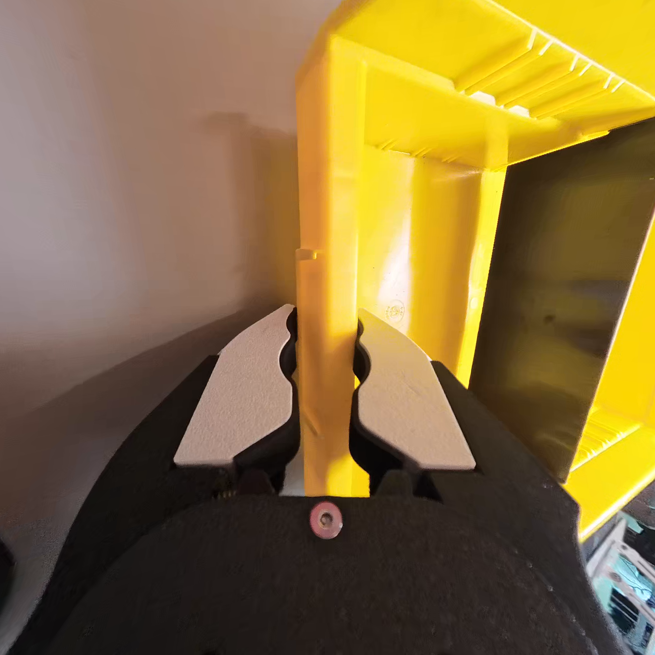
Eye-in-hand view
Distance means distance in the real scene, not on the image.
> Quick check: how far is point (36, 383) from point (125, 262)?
Approximately 61 mm
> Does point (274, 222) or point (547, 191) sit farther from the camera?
Point (547, 191)
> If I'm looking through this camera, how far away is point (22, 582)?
Approximately 128 mm
